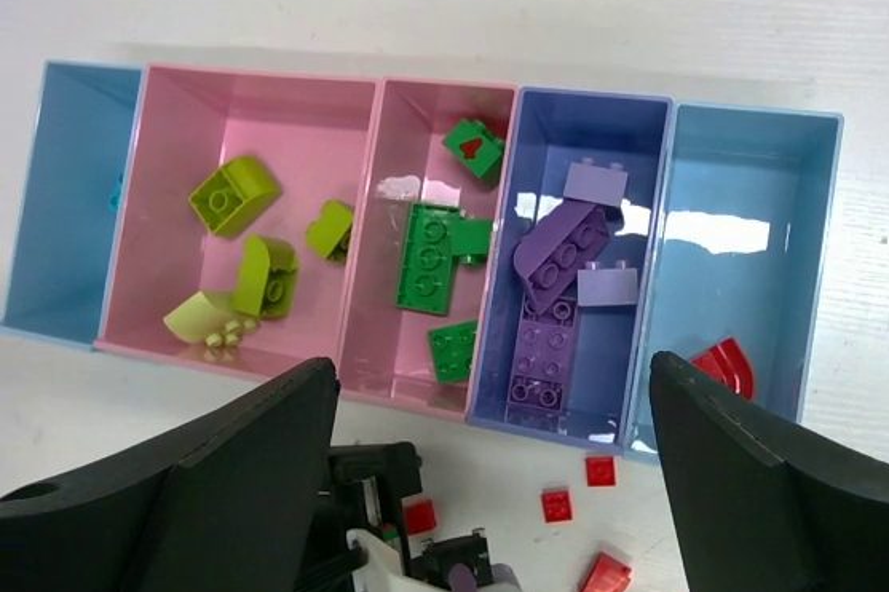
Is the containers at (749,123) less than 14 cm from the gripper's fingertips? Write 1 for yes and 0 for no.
0

